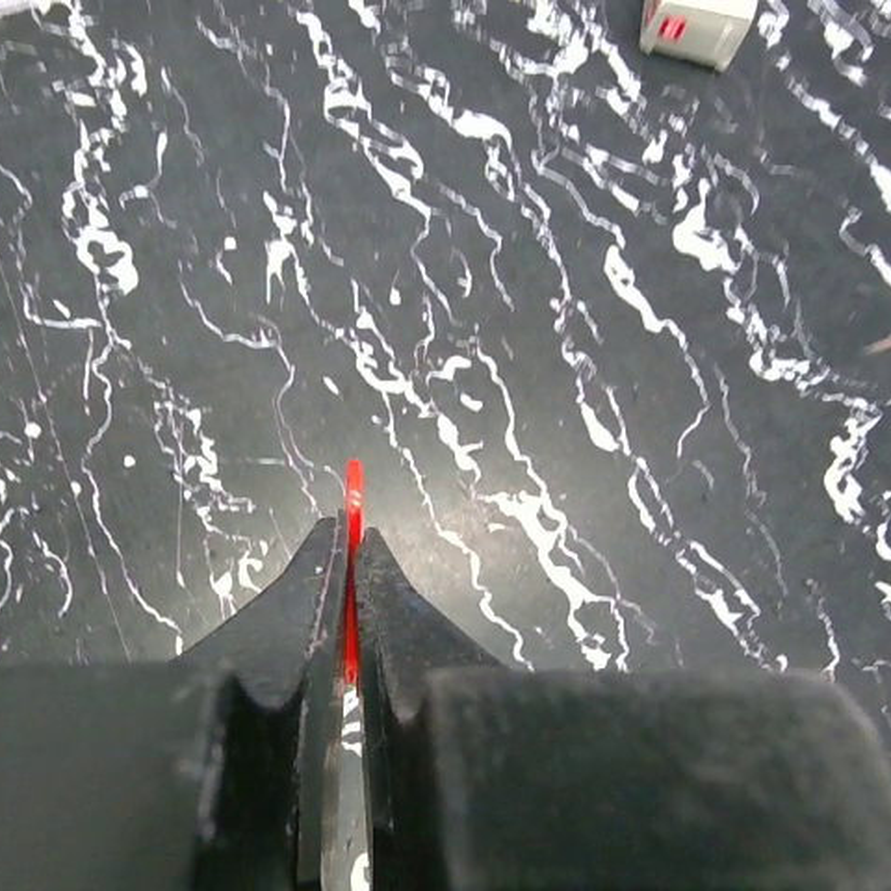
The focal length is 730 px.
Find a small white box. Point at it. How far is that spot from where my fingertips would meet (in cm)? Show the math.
Where the fingertips would meet: at (350, 543), depth ~ 14.9 cm
Small white box: at (704, 32), depth ~ 41.6 cm
Ahead = object depth - fingertip depth = 41.6 - 14.9 = 26.7 cm
Right of the fingertips ~ 20.1 cm
Down from the fingertips ~ -26.1 cm
Straight-line distance = sqrt(ahead**2 + right**2 + down**2) = sqrt(26.7**2 + 20.1**2 + (-26.1)**2) = 42.4 cm
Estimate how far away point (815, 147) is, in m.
0.421
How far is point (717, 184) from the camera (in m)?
0.409
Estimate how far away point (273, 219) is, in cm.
38.5
